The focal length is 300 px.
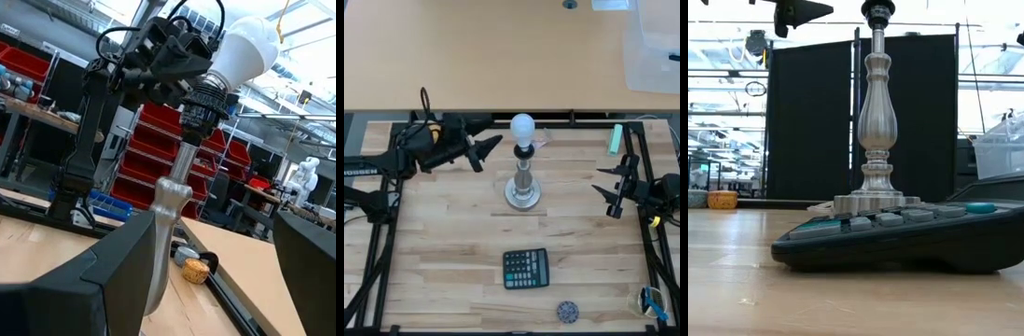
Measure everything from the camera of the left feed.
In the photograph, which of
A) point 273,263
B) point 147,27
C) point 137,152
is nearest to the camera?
point 147,27

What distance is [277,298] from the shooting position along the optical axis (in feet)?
2.437

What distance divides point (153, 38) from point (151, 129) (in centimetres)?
309.2

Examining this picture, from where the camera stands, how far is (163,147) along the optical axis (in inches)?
140.40

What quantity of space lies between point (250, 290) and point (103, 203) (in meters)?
1.648

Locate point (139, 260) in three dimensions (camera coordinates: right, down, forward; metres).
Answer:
(-0.008, 0.025, 0.083)

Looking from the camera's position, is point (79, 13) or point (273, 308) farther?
point (79, 13)

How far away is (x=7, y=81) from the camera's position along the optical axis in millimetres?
2633

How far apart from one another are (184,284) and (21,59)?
4.087 meters

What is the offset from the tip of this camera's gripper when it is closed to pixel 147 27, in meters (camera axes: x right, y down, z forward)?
(-0.045, -0.205, 0.294)

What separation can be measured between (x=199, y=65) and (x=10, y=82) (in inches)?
123.64

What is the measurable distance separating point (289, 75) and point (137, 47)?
187.17 inches

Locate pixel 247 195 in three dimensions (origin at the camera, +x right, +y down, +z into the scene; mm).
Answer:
(1125, 386, 4178)

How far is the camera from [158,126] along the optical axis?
3.484 metres

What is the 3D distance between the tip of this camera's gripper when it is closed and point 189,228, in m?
1.014

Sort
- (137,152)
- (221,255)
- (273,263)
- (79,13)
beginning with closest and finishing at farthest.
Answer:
1. (221,255)
2. (273,263)
3. (137,152)
4. (79,13)

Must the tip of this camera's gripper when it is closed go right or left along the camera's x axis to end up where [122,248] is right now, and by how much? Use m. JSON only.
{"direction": "left", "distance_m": 0.028}

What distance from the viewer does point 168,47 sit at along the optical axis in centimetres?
40.1

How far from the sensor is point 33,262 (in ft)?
1.784

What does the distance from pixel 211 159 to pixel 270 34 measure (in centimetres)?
349.2

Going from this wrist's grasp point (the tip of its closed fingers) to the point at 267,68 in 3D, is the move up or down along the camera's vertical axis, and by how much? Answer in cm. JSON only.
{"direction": "up", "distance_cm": 12.1}

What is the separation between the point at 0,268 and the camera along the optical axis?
49.3 centimetres

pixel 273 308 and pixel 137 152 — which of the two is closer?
pixel 273 308

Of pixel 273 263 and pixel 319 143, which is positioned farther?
pixel 319 143

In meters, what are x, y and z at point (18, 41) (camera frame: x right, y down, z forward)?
(-1.976, -1.675, 4.116)

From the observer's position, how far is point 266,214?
3885 mm

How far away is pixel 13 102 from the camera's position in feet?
7.570
